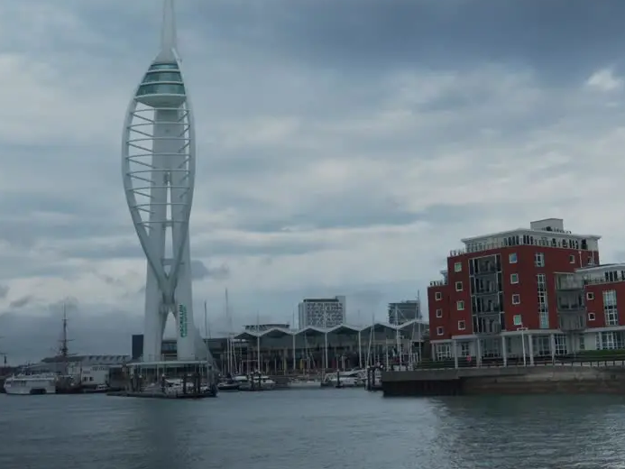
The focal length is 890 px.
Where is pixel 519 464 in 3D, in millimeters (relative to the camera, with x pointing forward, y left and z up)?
(42498, -9851, -10924)

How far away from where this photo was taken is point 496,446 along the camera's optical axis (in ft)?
164

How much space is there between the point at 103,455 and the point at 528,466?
28.3m

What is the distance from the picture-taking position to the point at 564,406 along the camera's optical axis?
3011 inches

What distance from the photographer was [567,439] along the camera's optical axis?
167 ft

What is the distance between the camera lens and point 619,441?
160ft

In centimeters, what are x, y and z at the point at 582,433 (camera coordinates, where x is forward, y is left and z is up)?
(5369, -1629, -1200)

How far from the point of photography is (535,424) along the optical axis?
61.1 meters

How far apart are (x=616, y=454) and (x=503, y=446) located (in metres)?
7.11

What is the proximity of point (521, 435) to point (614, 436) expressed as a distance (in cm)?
578

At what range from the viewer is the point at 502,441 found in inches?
2050

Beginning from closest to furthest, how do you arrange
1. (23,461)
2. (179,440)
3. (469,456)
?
(469,456), (23,461), (179,440)

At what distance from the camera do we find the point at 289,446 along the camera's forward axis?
57373mm

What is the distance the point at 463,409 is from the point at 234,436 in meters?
23.3

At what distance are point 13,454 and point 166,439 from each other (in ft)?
36.4

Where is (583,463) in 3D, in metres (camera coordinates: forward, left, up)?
(41.63, -12.66, -10.68)

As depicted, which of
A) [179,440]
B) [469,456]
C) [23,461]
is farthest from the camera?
[179,440]

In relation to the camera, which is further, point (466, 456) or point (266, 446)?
point (266, 446)

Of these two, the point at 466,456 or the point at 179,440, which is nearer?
the point at 466,456

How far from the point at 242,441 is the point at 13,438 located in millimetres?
22401

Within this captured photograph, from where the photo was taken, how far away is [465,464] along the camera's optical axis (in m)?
43.7

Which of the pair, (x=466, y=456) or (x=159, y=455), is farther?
(x=159, y=455)

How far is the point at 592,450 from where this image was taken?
150ft
